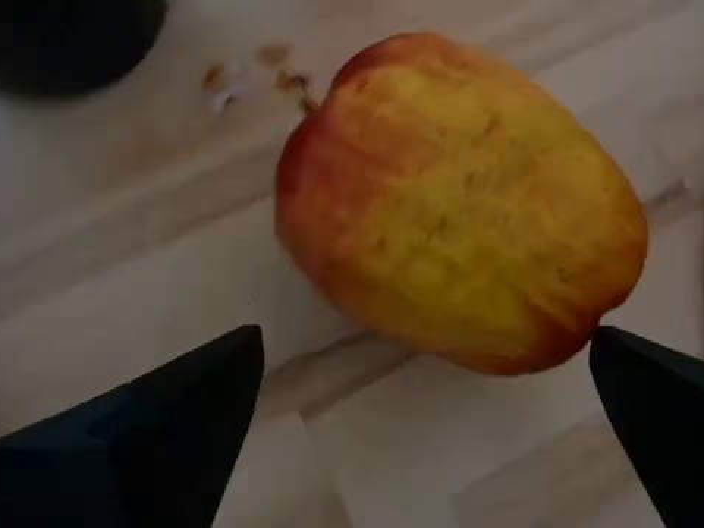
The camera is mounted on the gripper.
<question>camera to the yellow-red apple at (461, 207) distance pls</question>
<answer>about 92 mm</answer>
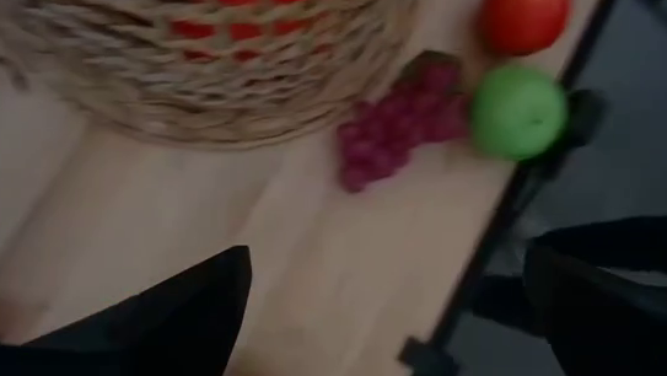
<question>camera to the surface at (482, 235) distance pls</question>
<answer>about 385 mm</answer>
